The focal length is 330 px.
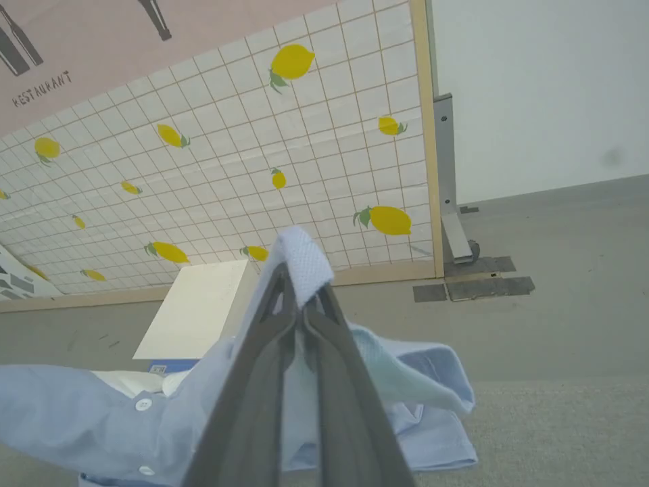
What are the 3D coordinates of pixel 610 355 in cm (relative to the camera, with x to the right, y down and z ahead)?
(49.0, 19.2, 60.9)

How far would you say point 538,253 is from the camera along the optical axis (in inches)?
31.62

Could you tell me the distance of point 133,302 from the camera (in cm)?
107.8

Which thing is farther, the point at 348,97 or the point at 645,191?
the point at 645,191

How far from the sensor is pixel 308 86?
55.3 centimetres

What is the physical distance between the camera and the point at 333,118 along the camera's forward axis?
0.585m

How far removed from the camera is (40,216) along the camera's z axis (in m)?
0.825

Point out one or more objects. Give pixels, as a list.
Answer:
- garment (23, 405)

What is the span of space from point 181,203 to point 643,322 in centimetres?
94.1

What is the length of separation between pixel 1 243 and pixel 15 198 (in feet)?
0.884

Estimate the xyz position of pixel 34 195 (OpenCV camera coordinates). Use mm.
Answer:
(-747, -124, 775)

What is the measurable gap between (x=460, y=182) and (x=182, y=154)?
2.105 ft

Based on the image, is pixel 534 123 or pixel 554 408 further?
pixel 534 123

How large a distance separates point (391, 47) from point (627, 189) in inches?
26.90

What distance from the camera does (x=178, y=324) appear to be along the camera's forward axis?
2.502 feet

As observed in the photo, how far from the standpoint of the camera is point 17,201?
79.5 cm

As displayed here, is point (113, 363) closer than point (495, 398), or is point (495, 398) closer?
point (495, 398)

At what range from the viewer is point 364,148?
24.30 inches
